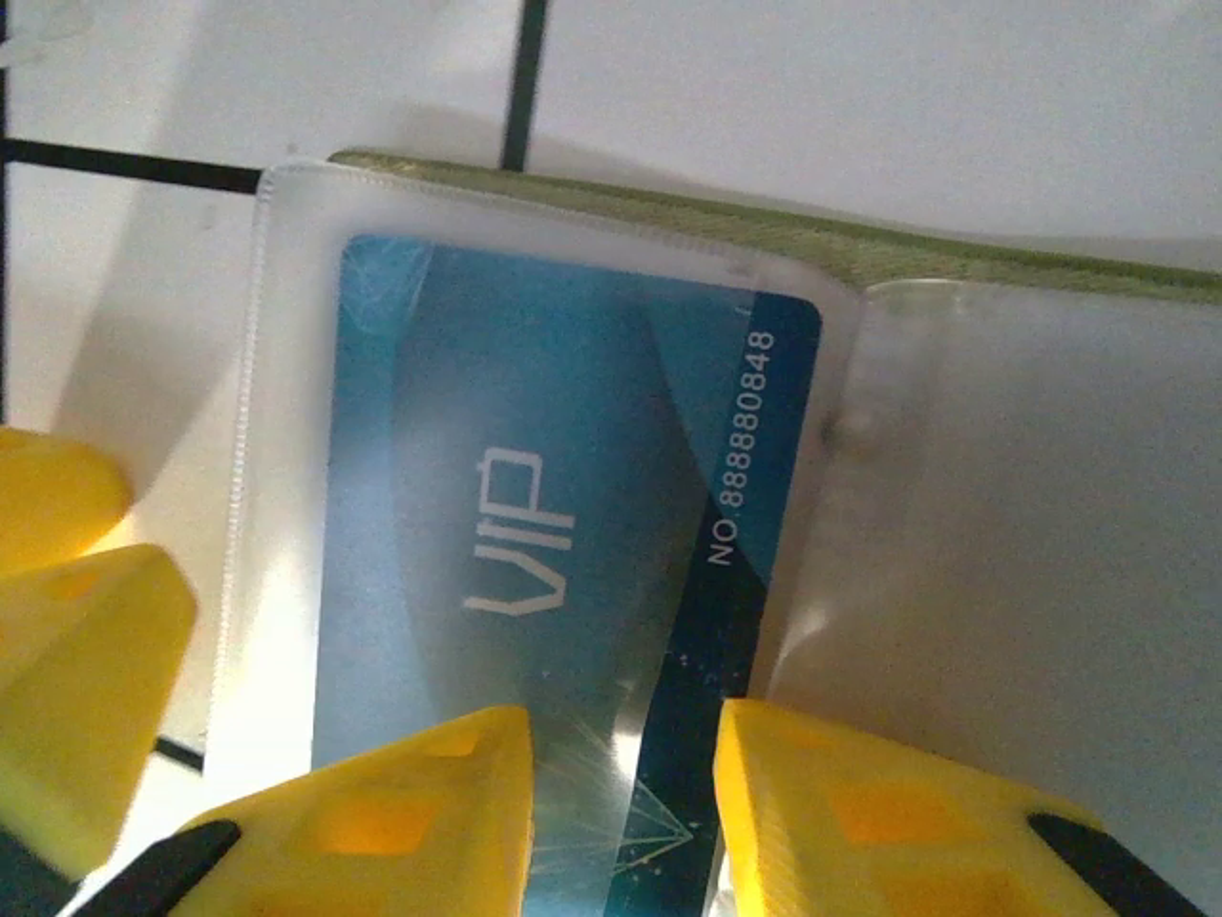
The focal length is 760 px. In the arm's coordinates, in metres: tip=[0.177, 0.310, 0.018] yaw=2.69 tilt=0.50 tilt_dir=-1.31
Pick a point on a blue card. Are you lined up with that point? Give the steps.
Blue card: at (537, 554)
Where the gripper would land: (629, 742)
Offset right in the image: about -0.010 m
Offset up in the image: about 0.024 m
Image right, in the arm's axes = (cos(yaw), sin(yaw)) = (cos(2.69), sin(2.69)) = (-0.900, 0.436)
Image up, in the arm's axes = (-sin(yaw), cos(yaw)) = (-0.436, -0.900)
Move = offset right * image right + offset up * image up = -0.010 * (-0.900, 0.436) + 0.024 * (-0.436, -0.900) = (-0.001, -0.026) m
Goal = tip + move = (0.177, 0.310) + (-0.001, -0.026) = (0.176, 0.284) m
Distance to move = sqrt((-0.001)^2 + (-0.026)^2) = 0.026 m
Lined up (within 0.02 m)? 0.026 >= 0.02, so no
